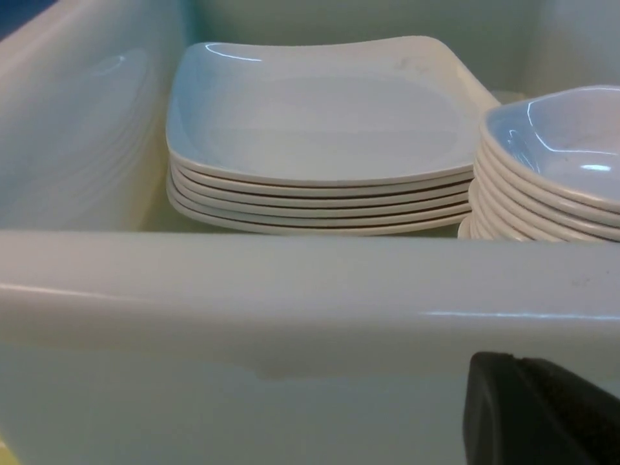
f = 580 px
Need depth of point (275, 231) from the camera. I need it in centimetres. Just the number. 35.7
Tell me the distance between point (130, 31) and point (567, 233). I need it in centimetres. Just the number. 29.6
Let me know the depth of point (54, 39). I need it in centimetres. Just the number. 29.1
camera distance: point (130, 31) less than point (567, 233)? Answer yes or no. No
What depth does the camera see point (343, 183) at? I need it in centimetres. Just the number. 34.5
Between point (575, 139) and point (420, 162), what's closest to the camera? point (575, 139)
